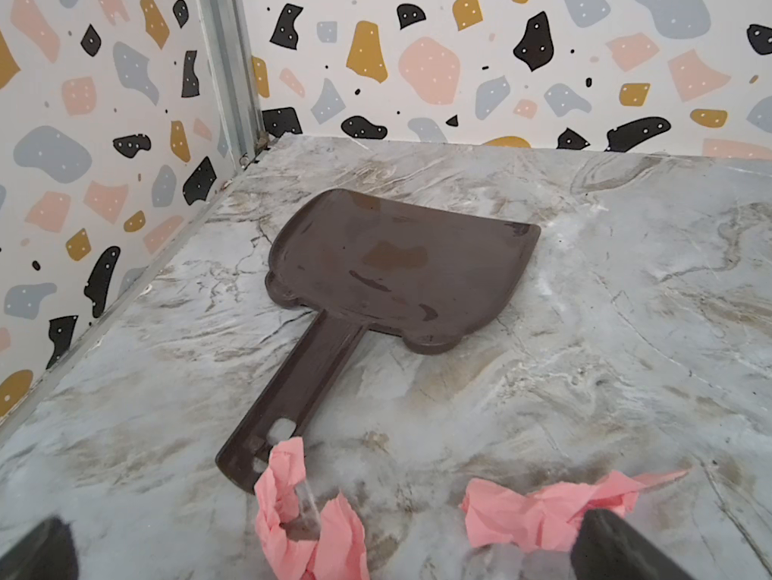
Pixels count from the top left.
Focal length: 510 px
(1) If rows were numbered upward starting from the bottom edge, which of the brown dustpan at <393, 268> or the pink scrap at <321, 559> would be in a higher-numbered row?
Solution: the brown dustpan
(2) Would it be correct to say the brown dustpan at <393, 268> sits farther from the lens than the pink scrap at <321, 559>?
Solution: yes
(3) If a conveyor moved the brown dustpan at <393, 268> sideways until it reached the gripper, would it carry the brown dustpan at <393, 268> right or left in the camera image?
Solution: left
